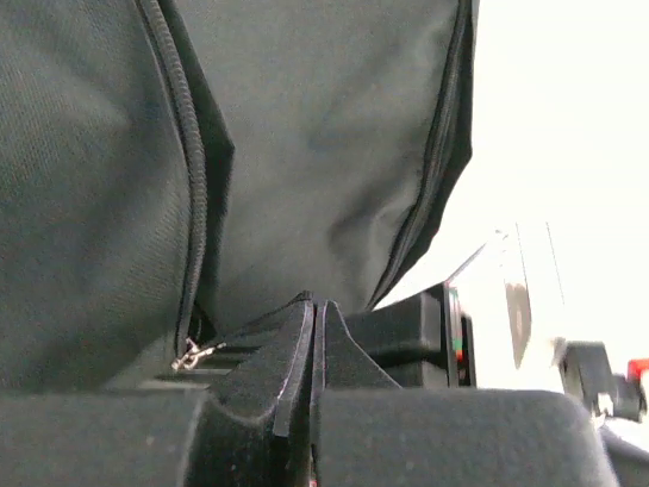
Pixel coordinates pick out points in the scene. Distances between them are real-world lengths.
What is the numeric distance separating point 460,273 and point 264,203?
0.46 m

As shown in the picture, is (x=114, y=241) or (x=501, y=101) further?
(x=501, y=101)

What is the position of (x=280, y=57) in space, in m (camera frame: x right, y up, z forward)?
(-0.020, 0.085, 0.216)

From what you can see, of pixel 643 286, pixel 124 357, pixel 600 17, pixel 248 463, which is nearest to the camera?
pixel 248 463

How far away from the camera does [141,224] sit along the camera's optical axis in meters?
0.18

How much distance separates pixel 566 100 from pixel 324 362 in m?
0.61

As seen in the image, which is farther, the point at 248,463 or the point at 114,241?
the point at 114,241

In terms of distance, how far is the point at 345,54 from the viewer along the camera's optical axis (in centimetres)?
23.2

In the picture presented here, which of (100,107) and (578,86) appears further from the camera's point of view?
(578,86)

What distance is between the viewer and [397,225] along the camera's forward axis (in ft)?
0.99

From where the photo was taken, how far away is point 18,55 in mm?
133

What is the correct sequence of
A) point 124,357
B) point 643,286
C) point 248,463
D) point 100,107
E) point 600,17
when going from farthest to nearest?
1. point 643,286
2. point 600,17
3. point 124,357
4. point 100,107
5. point 248,463

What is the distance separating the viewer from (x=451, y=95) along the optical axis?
0.858ft

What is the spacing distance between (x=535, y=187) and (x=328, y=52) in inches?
21.14

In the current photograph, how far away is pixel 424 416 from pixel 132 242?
0.558ft

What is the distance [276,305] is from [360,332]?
100 mm

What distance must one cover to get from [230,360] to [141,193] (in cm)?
7.4

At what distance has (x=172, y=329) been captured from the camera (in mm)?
214

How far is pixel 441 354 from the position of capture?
0.17 meters

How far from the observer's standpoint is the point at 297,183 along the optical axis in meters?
0.25

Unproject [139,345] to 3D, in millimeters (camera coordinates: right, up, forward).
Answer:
(-81, -45, 205)

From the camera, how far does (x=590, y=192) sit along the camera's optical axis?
2.031 feet

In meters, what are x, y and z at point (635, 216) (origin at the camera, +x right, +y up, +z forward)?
(0.409, 0.036, 0.596)
